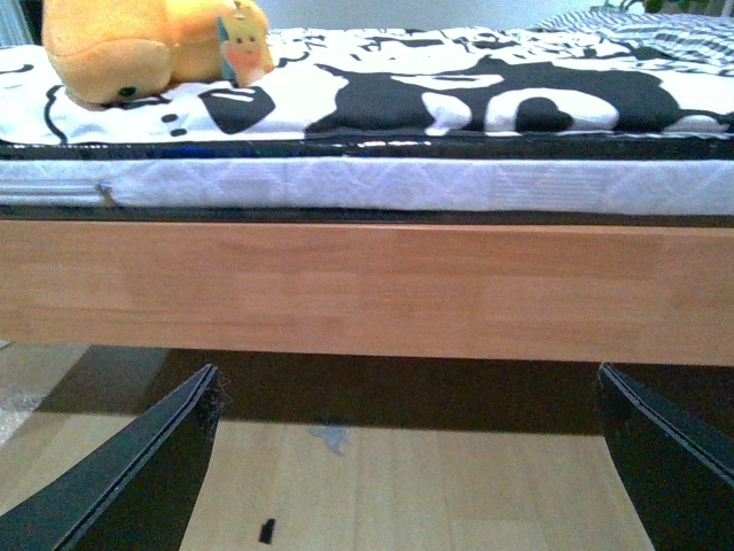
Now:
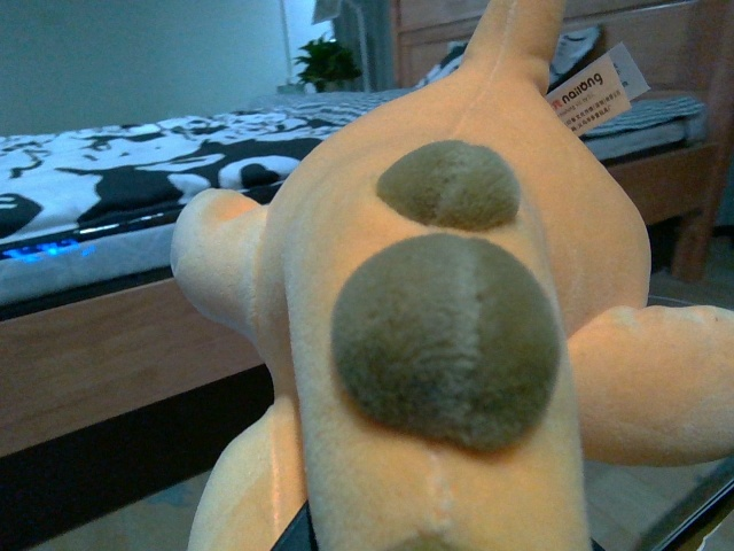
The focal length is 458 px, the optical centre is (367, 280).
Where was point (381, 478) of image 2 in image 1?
moved
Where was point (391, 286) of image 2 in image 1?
out of view
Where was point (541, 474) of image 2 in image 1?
moved
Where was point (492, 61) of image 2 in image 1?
out of view
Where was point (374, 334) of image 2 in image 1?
moved
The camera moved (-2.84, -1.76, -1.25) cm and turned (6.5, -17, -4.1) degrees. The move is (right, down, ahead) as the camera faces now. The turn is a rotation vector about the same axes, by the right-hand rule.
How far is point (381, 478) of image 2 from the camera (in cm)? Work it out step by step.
Match in image 1: it moved, so can't triangulate
Depth by eye ≈ 5.5 cm
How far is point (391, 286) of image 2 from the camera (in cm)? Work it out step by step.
Match in image 1: out of view, so can't triangulate
Depth by eye ≈ 5.8 cm
